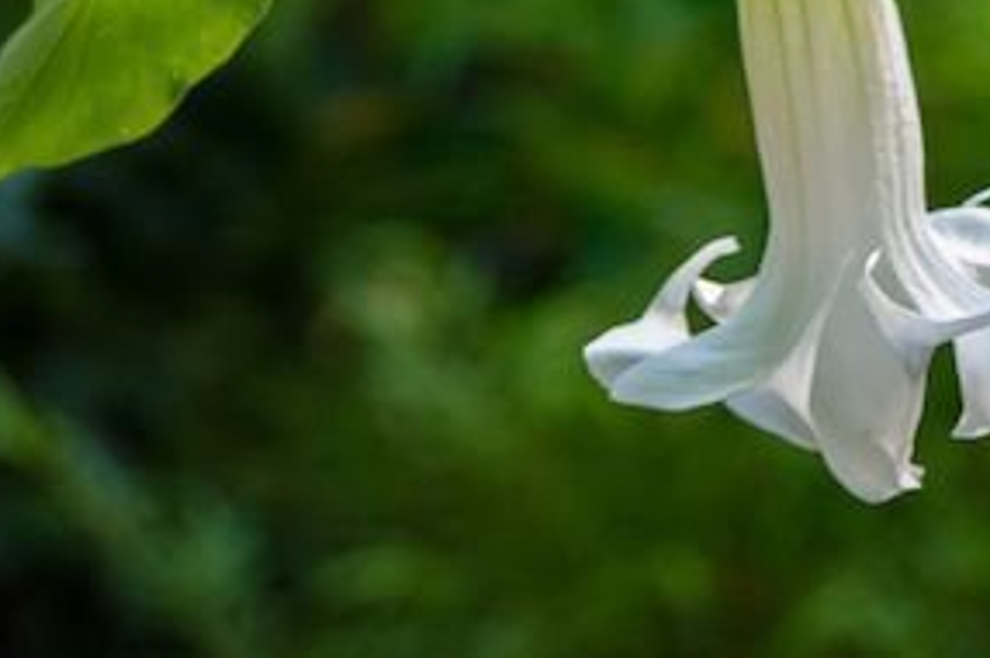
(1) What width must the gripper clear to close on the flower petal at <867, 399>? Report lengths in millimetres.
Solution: 24 mm.
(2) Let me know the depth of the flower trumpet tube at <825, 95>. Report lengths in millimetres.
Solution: 1143 mm.
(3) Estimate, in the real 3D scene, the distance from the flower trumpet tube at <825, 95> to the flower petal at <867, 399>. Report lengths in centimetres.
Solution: 10.0 cm.
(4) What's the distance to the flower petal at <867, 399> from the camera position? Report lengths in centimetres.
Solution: 106.7 cm.
